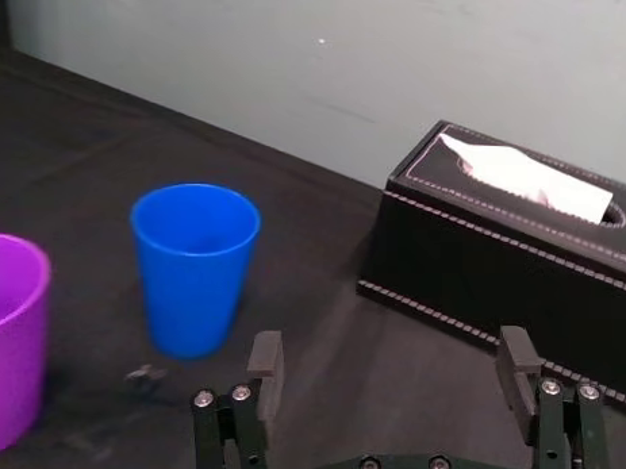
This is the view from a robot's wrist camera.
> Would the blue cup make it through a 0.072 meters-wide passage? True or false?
true
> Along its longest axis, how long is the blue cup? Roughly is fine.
0.09 meters
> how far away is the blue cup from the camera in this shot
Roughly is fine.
0.31 meters
